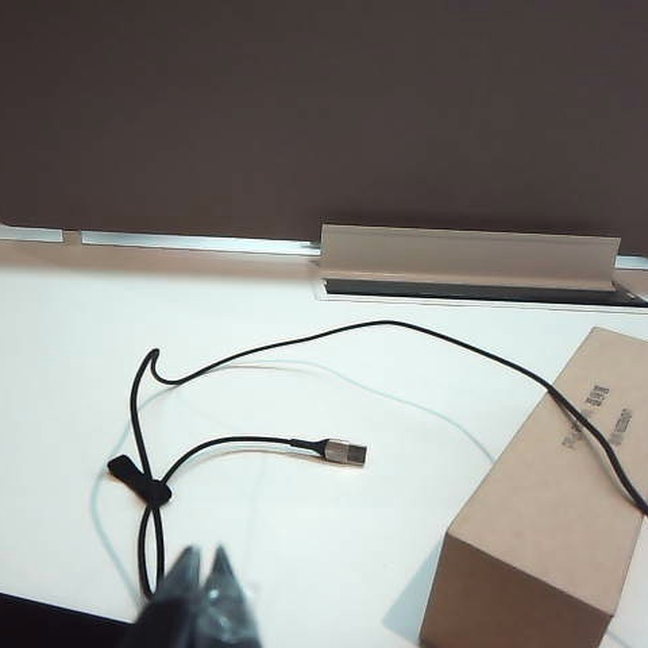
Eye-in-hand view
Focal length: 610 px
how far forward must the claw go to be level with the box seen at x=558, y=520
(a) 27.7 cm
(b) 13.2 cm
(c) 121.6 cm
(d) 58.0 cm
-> (b)
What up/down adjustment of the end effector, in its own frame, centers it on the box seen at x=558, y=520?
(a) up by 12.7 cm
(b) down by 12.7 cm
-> (b)
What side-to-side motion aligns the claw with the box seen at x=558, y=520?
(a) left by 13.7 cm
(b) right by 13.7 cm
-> (b)
